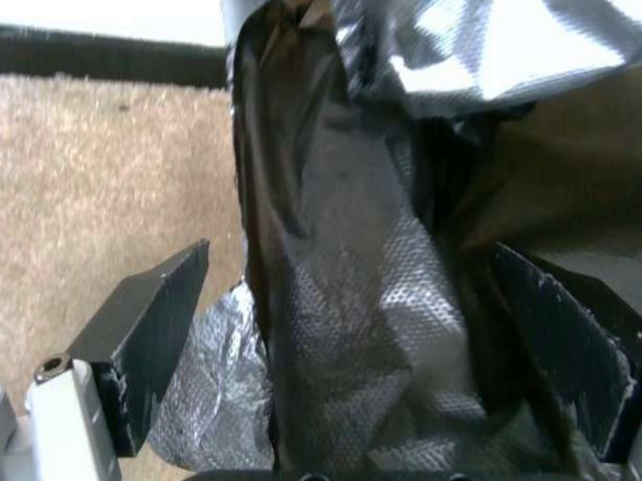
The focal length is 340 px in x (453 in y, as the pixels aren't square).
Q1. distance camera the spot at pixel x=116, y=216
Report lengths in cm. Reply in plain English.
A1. The camera is 38.1 cm from the spot at pixel x=116, y=216.

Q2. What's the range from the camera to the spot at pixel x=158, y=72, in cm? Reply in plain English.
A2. Roughly 42.2 cm.

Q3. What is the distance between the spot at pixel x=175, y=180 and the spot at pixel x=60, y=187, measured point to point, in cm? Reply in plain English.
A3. Roughly 12.4 cm in a straight line.

